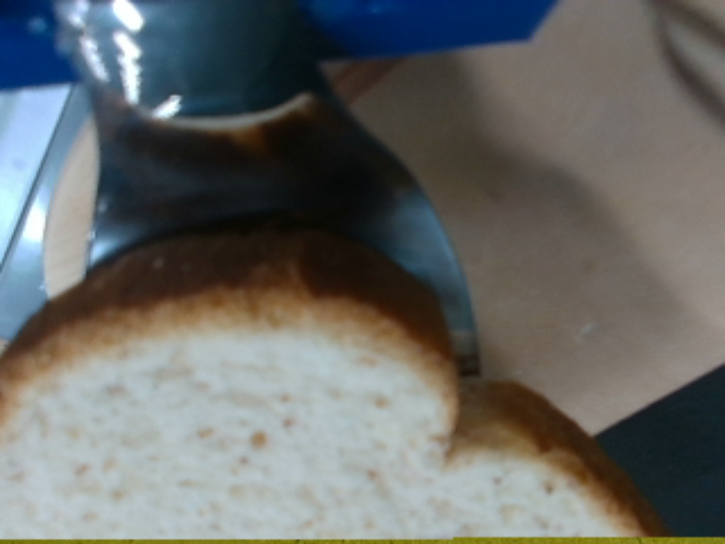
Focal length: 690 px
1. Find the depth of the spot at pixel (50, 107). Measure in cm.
around 14.4 cm
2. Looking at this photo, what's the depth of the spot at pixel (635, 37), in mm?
around 113 mm
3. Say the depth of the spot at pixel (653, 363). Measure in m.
around 0.154 m
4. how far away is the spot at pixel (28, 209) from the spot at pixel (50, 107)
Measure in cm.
around 2.7 cm
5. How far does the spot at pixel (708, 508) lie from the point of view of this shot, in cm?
around 35.8 cm
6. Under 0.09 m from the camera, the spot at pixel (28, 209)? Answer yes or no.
no
